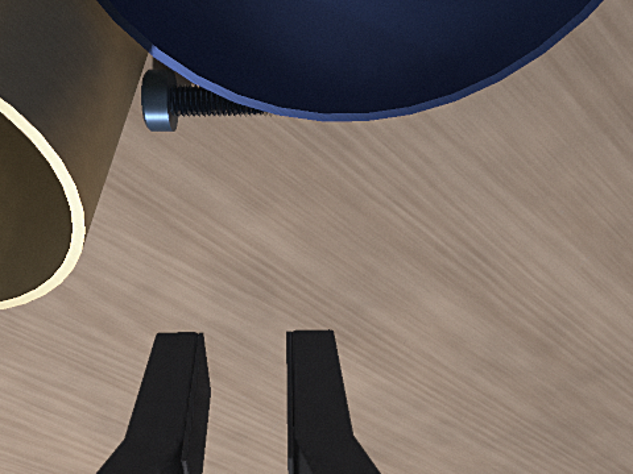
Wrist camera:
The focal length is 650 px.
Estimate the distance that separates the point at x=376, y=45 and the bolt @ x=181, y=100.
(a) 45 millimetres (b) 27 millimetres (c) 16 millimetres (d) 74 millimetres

d

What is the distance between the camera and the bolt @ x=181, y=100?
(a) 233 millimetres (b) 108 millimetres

a

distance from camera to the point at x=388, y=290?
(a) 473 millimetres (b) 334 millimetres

b

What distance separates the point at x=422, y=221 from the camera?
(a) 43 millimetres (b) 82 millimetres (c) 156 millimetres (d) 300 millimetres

d

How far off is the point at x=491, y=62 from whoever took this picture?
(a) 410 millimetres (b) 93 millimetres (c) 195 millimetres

c

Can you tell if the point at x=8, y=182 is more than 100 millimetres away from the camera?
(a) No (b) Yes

b

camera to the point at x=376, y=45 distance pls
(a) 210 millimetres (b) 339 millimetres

a

